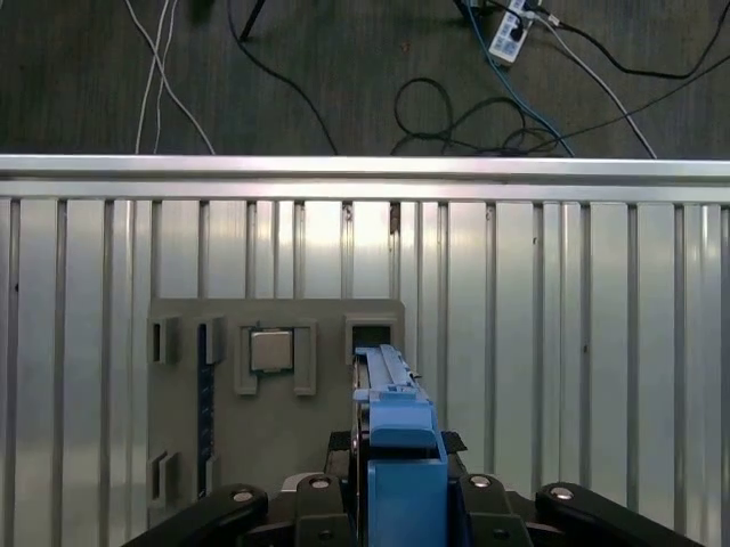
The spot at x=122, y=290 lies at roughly 0.376 m from the camera.
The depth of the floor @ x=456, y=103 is 1.225 m.
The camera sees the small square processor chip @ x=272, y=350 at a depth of 0.357 m.
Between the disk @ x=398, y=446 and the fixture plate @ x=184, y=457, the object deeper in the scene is the fixture plate.
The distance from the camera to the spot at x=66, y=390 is 0.374 m.
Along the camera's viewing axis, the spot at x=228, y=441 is 0.365 m out.
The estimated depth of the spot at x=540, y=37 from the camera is 1.228 m.
